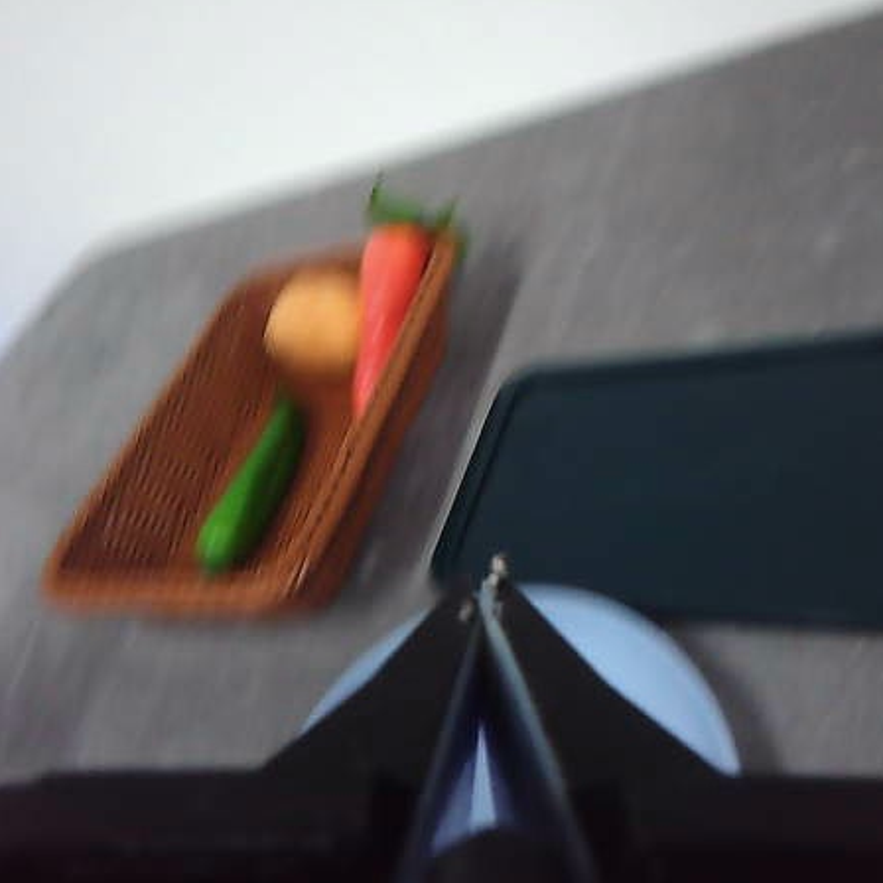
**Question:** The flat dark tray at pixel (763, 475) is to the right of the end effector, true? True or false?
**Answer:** True

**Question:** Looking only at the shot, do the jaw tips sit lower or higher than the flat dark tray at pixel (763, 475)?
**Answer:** Lower.

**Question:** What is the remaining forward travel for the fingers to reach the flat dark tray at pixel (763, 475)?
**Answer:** Roughly 0.253 meters.

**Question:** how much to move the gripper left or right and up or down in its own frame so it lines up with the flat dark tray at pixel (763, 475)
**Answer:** Right by 0.128 meters, then down by 0.094 meters.

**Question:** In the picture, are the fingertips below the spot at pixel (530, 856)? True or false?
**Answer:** False.

